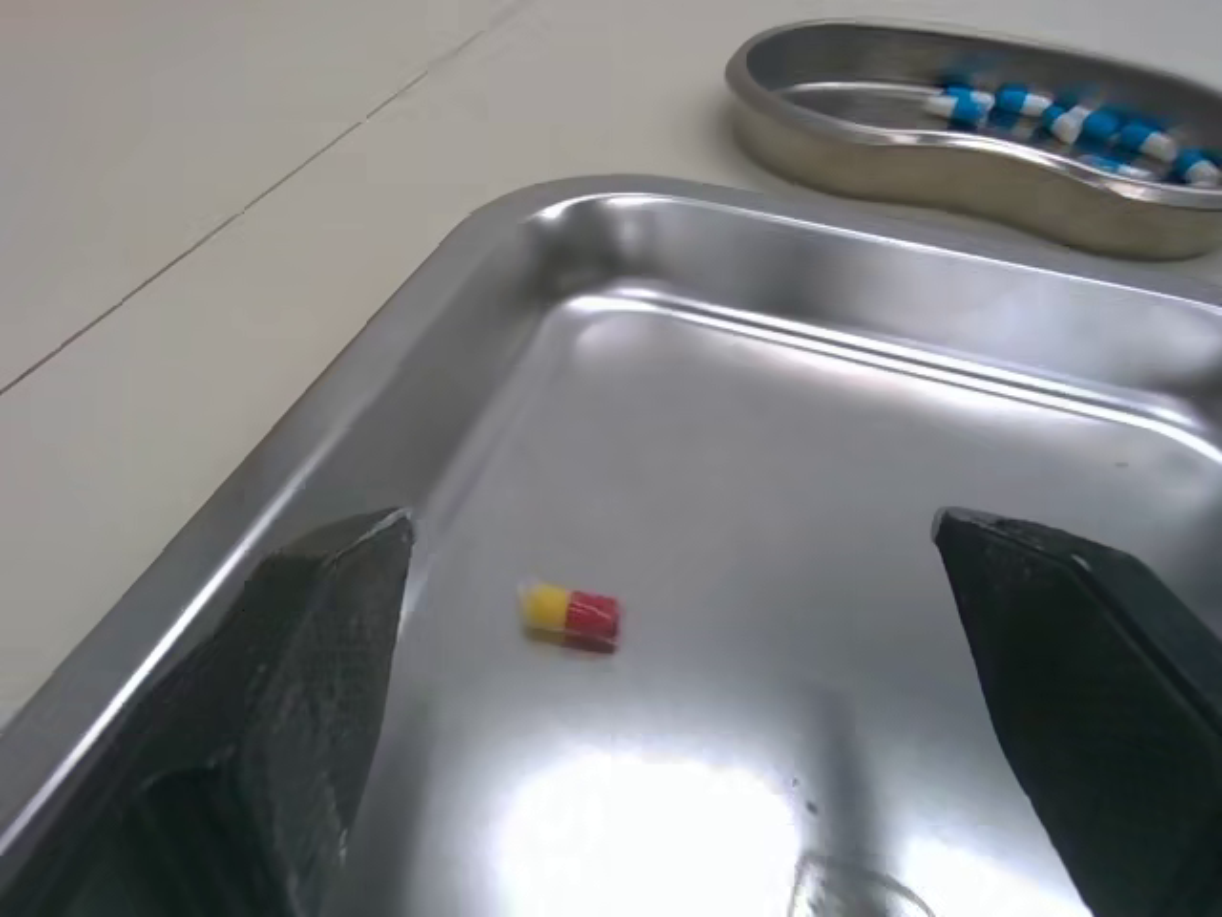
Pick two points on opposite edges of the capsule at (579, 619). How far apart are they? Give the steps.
Real size ≈ 1.7 cm
Edges: (521, 608), (619, 627)
Apparent size = √((619 − 521)² + (627 − 608)²) = 100 px
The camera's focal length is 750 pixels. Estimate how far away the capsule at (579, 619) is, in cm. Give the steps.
Depth = focal length × real size / apparent size = 750 × 1.7 / 100 = 12.8 cm
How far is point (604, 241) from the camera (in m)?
0.19
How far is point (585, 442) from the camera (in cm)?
16.1
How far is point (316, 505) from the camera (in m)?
0.12
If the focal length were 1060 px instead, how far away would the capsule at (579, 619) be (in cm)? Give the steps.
Depth = focal length × real size / apparent size = 1060 × 1.7 / 100 = 18.0 cm
